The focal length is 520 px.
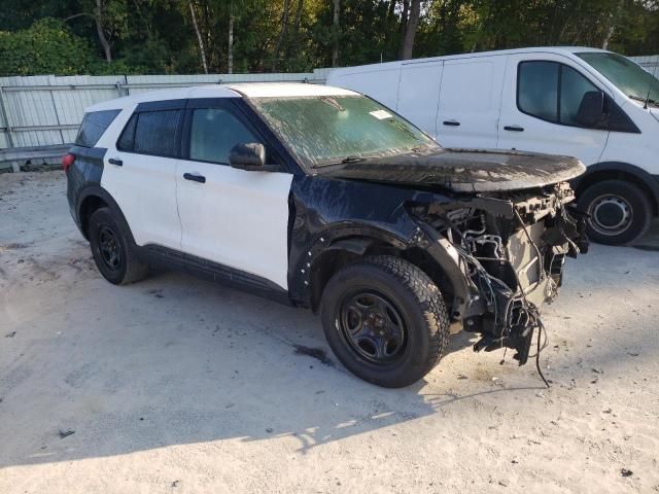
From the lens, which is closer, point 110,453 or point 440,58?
point 110,453

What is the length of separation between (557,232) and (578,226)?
1.29 ft

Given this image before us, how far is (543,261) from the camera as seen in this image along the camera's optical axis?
11.7 feet

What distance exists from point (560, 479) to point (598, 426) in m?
0.54

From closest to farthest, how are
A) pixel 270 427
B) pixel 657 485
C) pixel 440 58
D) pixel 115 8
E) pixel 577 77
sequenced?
pixel 657 485, pixel 270 427, pixel 577 77, pixel 440 58, pixel 115 8

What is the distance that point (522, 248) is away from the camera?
331 cm

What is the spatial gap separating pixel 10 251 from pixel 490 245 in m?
5.81

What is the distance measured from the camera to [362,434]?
9.43 feet

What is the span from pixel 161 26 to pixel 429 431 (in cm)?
1889

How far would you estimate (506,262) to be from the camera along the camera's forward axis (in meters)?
3.03

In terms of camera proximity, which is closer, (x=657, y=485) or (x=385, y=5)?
(x=657, y=485)

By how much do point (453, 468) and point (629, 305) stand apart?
2701 mm

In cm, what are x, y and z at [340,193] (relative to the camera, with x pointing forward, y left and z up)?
(322, -7, 33)

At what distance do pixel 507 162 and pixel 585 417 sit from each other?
1.63 m

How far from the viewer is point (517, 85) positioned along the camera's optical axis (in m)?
6.18

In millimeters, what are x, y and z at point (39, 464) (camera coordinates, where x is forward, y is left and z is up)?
(2748, 1543, -1159)

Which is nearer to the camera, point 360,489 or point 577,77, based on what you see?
point 360,489

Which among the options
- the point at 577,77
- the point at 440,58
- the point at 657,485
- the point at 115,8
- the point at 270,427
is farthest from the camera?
the point at 115,8

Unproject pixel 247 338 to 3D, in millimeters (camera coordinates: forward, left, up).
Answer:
(4039, 641, -713)

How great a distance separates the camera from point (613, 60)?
238 inches

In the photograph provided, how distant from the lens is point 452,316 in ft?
10.0

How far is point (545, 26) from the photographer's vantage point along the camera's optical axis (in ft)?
48.2

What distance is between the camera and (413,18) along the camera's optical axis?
1675cm
